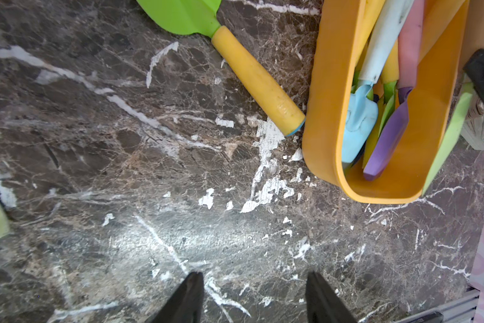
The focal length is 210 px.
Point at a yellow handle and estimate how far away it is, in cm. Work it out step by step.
Pixel: (264, 88)
Opposite edges: (246, 89), (266, 71)
Size in pixels = √((266 - 246)² + (89 - 71)²) = 27 px
True size ≈ 2.2 cm
Distance from the camera = focal length · true size / size in pixels = 210 · 2.2 / 27 = 17.1 cm
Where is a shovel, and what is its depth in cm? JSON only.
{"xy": [181, 3], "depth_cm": 16.3}
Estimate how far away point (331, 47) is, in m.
0.192
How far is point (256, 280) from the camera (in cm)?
23.8
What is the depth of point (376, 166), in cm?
23.1
